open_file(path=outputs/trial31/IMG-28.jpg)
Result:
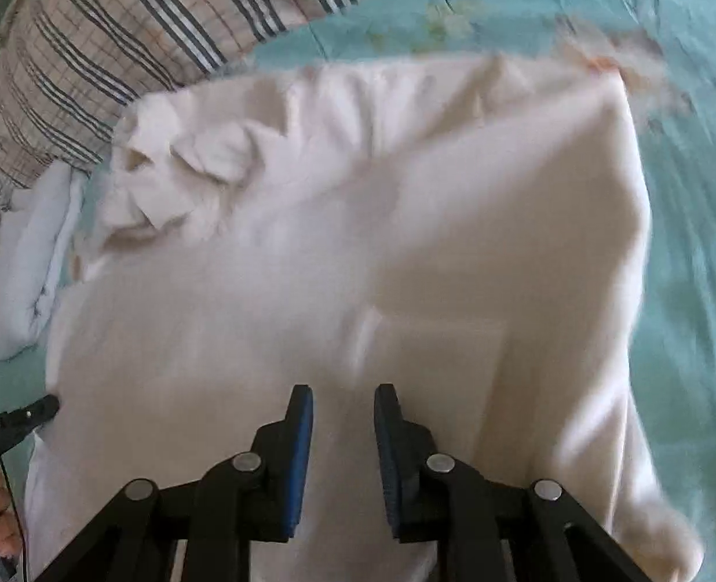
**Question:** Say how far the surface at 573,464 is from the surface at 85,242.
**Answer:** ~52.1 centimeters

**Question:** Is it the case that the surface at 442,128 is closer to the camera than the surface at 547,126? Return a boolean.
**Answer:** false

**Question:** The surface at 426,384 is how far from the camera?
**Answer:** ~12.5 centimeters

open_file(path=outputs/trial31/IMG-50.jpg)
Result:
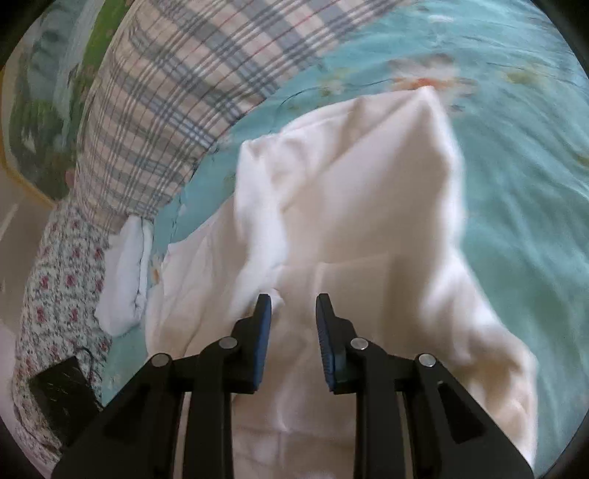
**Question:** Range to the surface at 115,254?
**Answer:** ~59.8 centimeters

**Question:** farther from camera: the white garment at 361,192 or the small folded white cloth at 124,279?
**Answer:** the small folded white cloth

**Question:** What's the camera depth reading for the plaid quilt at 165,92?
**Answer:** ~28.6 centimeters

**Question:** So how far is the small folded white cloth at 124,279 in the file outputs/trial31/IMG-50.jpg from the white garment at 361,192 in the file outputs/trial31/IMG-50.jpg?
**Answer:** ~62.0 centimeters

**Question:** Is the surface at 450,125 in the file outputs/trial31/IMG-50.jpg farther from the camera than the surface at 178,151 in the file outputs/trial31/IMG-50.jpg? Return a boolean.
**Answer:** false

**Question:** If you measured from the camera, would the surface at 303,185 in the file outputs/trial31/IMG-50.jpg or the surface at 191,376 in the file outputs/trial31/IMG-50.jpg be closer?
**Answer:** the surface at 191,376 in the file outputs/trial31/IMG-50.jpg

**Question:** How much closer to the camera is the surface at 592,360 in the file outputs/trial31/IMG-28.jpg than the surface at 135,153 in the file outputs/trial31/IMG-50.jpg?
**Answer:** 30.2 centimeters

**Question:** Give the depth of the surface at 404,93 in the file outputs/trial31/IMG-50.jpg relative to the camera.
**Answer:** ~15.1 centimeters

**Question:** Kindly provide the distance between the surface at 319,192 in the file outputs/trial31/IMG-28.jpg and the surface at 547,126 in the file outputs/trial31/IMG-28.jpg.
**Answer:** ~13.4 centimeters

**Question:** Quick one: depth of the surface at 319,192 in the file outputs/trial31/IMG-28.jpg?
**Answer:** ~21.0 centimeters

